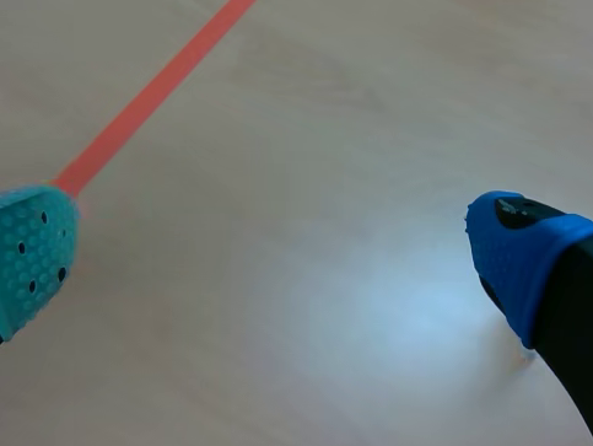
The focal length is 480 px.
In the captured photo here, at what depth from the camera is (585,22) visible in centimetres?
46.2

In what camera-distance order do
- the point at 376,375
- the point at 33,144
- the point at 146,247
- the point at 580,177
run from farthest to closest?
the point at 580,177 > the point at 33,144 > the point at 146,247 > the point at 376,375

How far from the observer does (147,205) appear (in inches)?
13.05

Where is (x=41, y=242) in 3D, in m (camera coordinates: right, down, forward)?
(-0.051, 0.004, 0.098)

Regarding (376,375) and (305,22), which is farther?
(305,22)

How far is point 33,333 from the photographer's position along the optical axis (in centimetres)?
28.9

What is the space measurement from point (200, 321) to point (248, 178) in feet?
0.349

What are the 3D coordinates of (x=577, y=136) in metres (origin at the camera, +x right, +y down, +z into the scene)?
(0.240, -0.073, 0.395)

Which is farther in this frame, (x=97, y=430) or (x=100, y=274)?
(x=100, y=274)

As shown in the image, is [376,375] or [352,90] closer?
[376,375]

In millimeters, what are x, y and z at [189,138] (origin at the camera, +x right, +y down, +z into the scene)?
(-79, -63, 359)

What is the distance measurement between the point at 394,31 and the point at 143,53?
22.3 centimetres

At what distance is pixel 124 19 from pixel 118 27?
0.45 inches

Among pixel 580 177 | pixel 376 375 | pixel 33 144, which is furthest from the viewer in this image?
pixel 580 177

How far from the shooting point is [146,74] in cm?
38.1

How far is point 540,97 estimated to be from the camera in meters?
0.411

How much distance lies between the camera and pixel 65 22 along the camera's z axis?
397 mm

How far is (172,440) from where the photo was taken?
0.888 feet

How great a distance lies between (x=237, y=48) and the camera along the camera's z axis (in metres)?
0.402

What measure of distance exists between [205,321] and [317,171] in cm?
13.3

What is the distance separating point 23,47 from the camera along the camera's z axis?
1.253 ft

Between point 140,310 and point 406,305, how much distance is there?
16.8 centimetres

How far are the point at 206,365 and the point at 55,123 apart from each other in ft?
0.687
